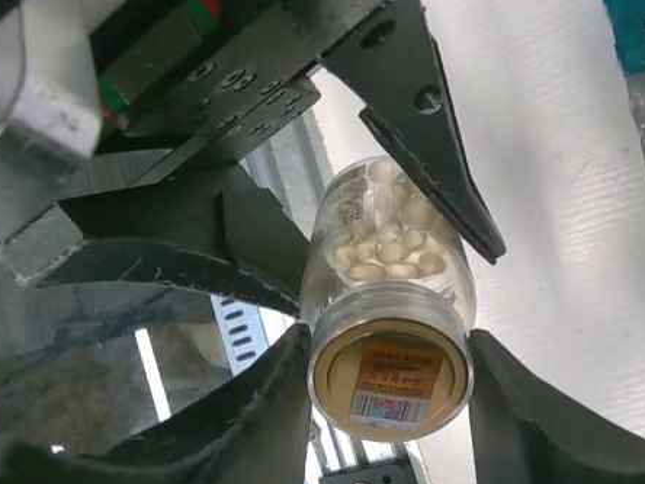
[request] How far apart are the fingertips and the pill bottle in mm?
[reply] Roughly 22 mm.
